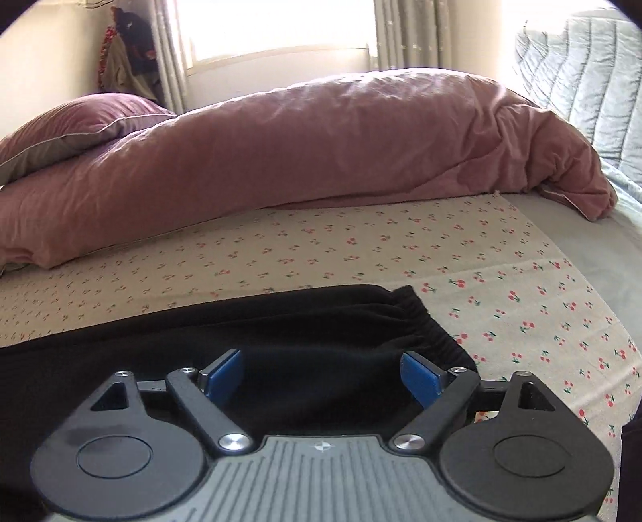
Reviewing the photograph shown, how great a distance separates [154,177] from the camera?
14.24 inches

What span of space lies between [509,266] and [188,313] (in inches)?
13.89

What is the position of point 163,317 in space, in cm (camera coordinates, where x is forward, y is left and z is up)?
(26.2, 15.9, -3.4)

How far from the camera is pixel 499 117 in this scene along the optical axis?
407mm

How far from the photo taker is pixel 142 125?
506mm

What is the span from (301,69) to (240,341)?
217.1cm

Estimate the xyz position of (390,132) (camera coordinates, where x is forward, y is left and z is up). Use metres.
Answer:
(0.398, -0.098, 0.225)

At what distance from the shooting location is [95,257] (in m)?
0.41

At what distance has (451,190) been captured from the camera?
0.44 metres

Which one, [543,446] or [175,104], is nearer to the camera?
[543,446]

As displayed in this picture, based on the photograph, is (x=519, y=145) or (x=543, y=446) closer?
(x=543, y=446)

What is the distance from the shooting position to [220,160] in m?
0.37

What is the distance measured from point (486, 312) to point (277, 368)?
20.0 centimetres

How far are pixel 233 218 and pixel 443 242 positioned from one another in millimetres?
314

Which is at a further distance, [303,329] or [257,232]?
[257,232]

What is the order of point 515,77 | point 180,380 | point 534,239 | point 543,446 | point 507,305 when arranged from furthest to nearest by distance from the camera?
1. point 515,77
2. point 534,239
3. point 507,305
4. point 180,380
5. point 543,446

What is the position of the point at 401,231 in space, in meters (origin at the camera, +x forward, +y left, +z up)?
(0.385, -0.102, 0.070)

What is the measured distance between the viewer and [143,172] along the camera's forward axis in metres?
0.36

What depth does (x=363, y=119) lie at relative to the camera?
39.1 cm

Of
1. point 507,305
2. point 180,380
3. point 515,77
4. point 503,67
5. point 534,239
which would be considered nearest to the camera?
point 180,380

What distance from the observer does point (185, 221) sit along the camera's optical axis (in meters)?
0.41

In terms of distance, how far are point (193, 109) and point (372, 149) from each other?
2.14 meters

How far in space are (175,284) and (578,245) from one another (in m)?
0.56
